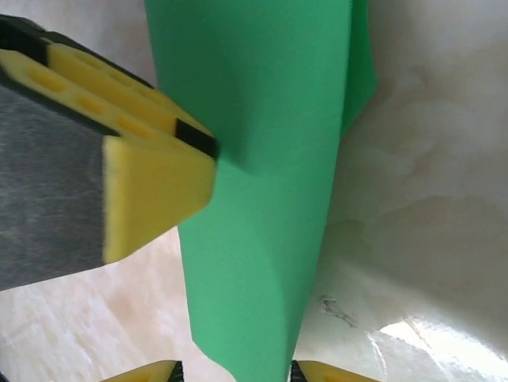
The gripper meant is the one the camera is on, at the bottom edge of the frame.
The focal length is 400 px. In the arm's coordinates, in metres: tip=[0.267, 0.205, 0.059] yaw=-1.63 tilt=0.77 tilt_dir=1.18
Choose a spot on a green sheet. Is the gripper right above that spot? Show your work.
Green sheet: at (261, 59)
Spot straight below the gripper: (338, 313)
Offset right in the image ≈ -0.028 m
Offset up in the image ≈ 0.080 m
Image right, in the arm's axes = (cos(yaw), sin(yaw)) = (cos(-1.63), sin(-1.63)) = (-0.059, -0.998)
Image up, in the arm's axes = (-sin(yaw), cos(yaw)) = (0.998, -0.059)
Move = offset right * image right + offset up * image up = -0.028 * (-0.059, -0.998) + 0.080 * (0.998, -0.059) = (0.081, 0.023) m
Target = tip + move = (0.267, 0.205) + (0.081, 0.023) = (0.348, 0.228) m
Distance to move = sqrt(0.081^2 + 0.023^2) = 0.084 m
Lined up (within 0.02 m)? 0.084 >= 0.02, so no
